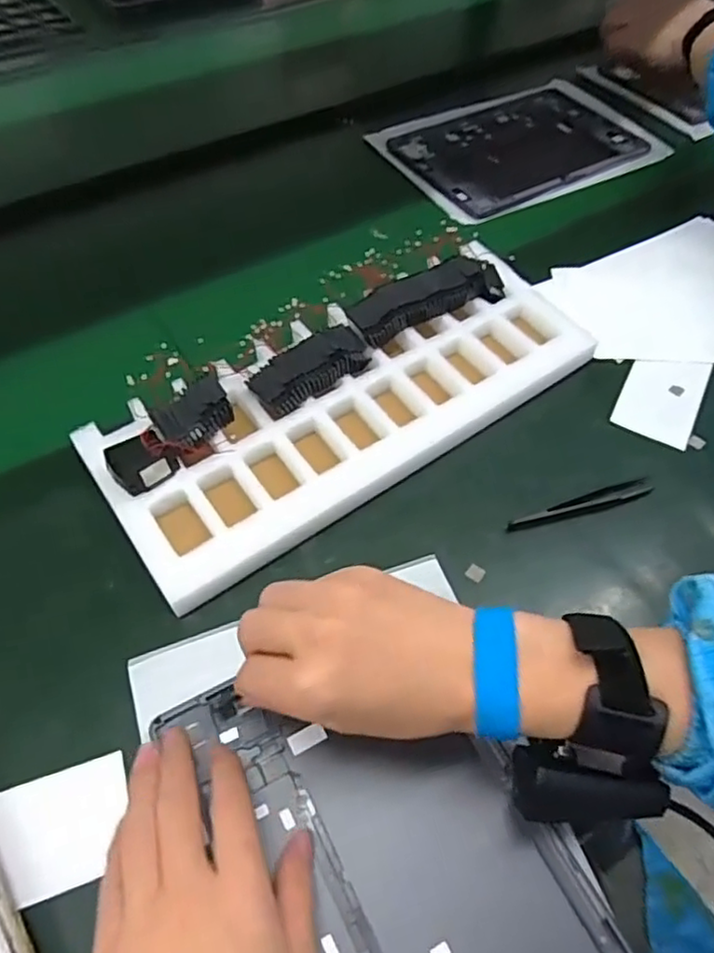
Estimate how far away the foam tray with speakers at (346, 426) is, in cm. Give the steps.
Edge pixels: (124, 529), (535, 287)
Actual span ≈ 35.2 cm
Span in the image = √((535 − 124)² + (529 − 287)²) = 477 px
Focal length ≈ 650 px
Distance = focal length × actual span ÷ span in the image = 650 × 35.2 ÷ 477 = 48.0 cm
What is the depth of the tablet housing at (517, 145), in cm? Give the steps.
Edge pixels: (387, 143), (649, 147)
Actual span ≈ 29.8 cm
Span in the image = √((649 − 387)² + (147 − 143)²) = 262 px
Distance = focal length × actual span ÷ span in the image = 650 × 29.8 ÷ 262 = 73.9 cm
